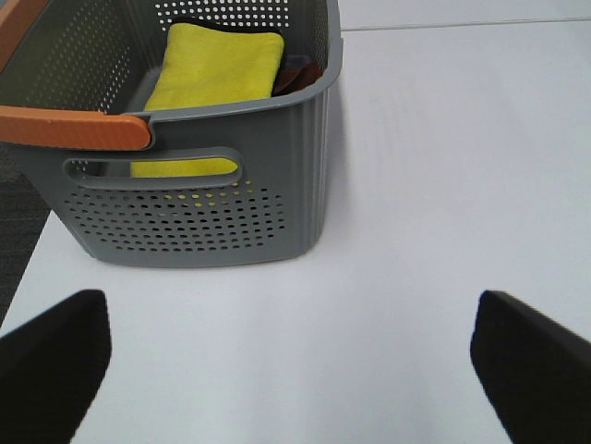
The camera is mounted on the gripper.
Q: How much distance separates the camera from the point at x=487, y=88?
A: 54.0 centimeters
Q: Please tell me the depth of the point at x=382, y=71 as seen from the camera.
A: 57.4 centimeters
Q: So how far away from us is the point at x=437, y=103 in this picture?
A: 52.8 centimeters
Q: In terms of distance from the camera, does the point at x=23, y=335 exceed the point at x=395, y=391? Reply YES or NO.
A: NO
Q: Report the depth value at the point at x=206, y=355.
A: 35.8 centimeters
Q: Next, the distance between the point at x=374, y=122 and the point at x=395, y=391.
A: 29.1 centimeters
